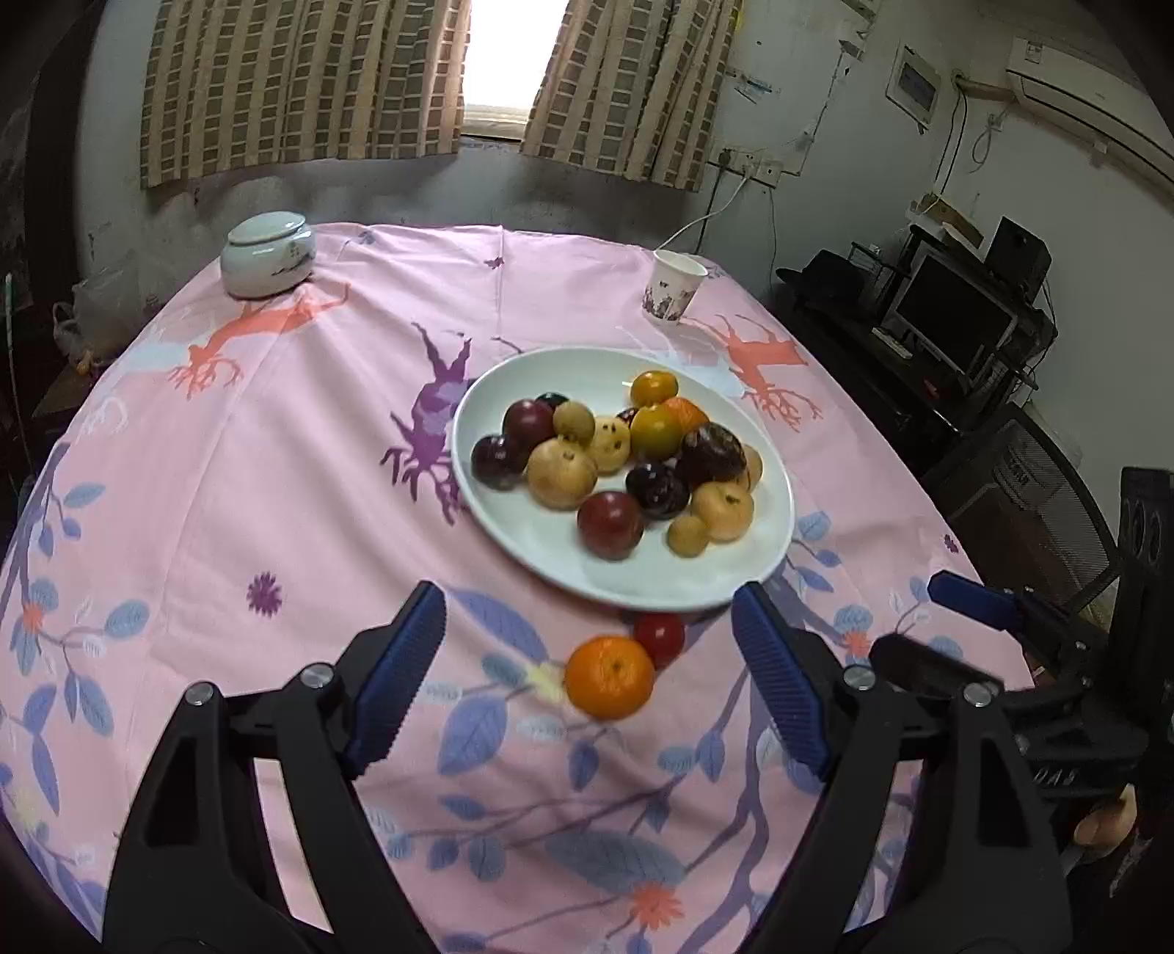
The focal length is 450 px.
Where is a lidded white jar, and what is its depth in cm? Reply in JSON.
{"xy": [268, 253], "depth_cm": 39.2}
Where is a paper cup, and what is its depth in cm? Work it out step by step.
Location: (674, 287)
Edge pixels: (648, 281), (696, 292)
Size in pixels = √((696 - 648)² + (292 - 281)²) = 49 px
Real size ≈ 5.9 cm
Distance from the camera = focal length × real size / size in pixels = 450 × 5.9 / 49 = 54.2 cm
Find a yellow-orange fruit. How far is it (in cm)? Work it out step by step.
Location: (654, 386)
Edge pixels: (630, 391), (678, 384)
Size in pixels = √((678 - 630)² + (391 - 384)²) = 49 px
Real size ≈ 4.2 cm
Distance from the camera = focal length × real size / size in pixels = 450 × 4.2 / 49 = 38.6 cm
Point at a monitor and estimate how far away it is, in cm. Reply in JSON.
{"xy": [946, 312], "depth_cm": 108.1}
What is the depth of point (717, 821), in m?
0.173
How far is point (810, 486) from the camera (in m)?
0.378
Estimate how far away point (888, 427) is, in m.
0.931
